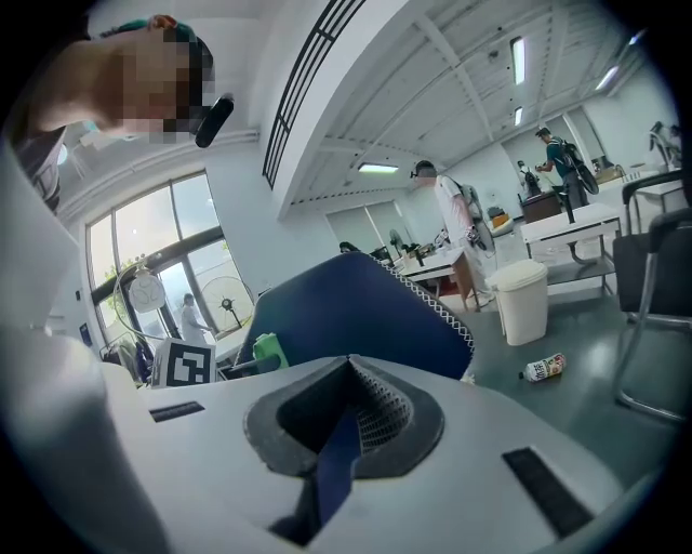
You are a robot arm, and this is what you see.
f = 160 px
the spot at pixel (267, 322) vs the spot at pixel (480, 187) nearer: The spot at pixel (267, 322)
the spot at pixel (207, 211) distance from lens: 292 centimetres
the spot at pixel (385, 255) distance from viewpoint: 444 centimetres
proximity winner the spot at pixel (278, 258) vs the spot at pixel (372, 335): The spot at pixel (372, 335)
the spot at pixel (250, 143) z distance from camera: 328 centimetres
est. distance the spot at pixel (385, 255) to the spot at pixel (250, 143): 487 centimetres
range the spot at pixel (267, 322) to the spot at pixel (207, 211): 426 centimetres
